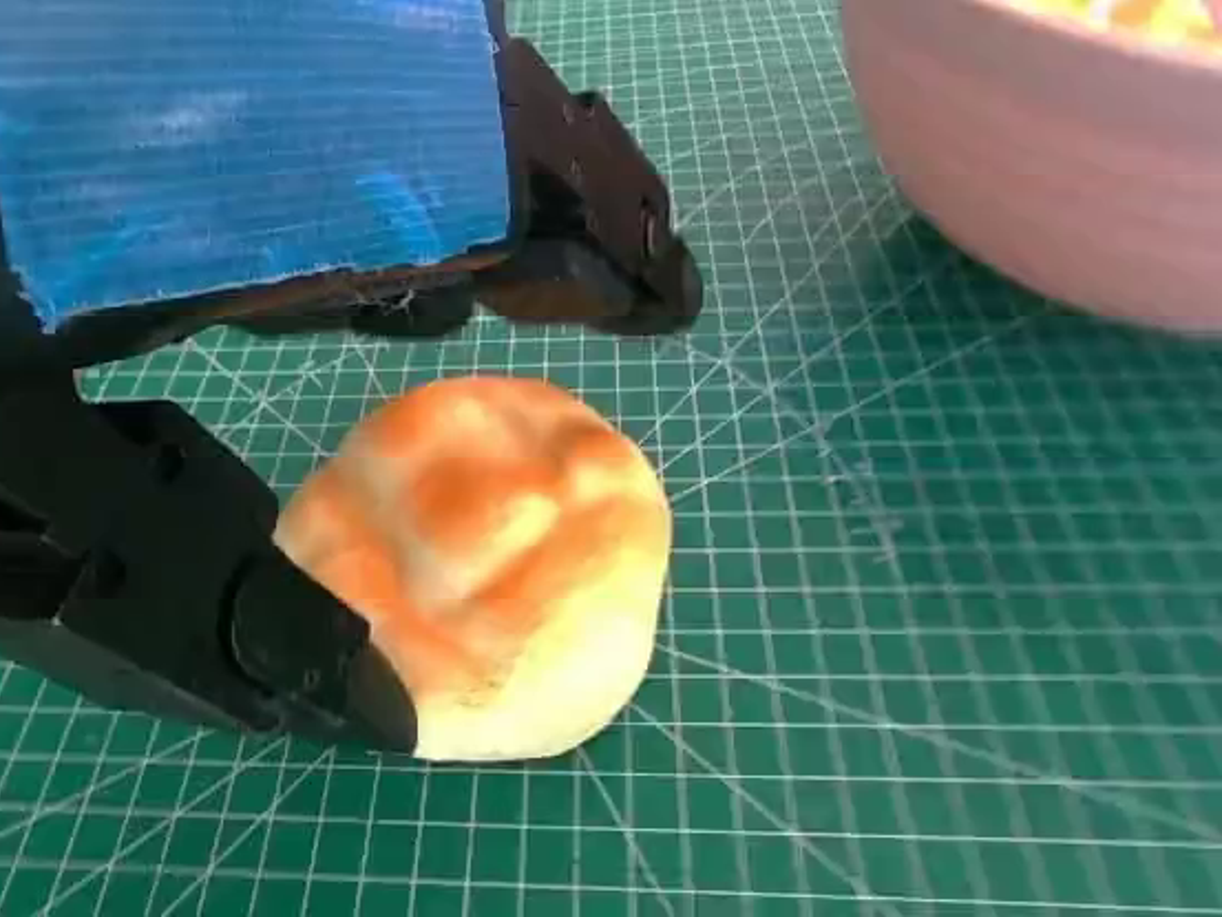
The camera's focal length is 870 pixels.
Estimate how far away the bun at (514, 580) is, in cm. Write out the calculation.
True size ≈ 7.2 cm
Opposite edges: (394, 398), (609, 722)
Size in the image = √((609 − 394)² + (722 − 398)²) = 389 px
Depth = focal length × true size / size in the image = 870 × 7.2 / 389 = 16.1 cm
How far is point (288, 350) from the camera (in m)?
0.248
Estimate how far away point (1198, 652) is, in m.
0.166
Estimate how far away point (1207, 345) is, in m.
0.215
